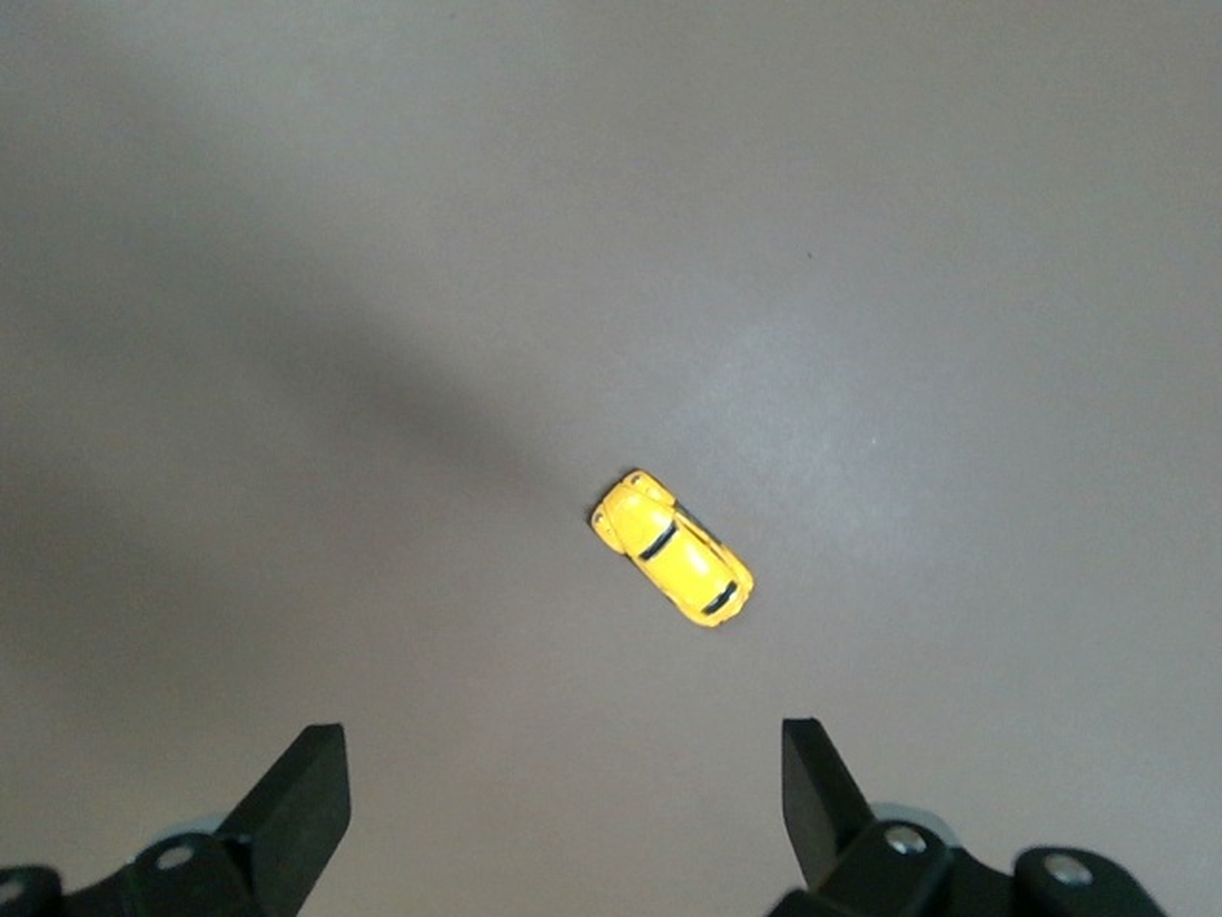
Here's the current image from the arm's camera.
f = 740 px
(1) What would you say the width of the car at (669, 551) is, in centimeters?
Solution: 4.3 centimeters.
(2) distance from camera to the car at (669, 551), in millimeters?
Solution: 417 millimeters.
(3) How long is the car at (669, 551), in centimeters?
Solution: 10.6 centimeters.
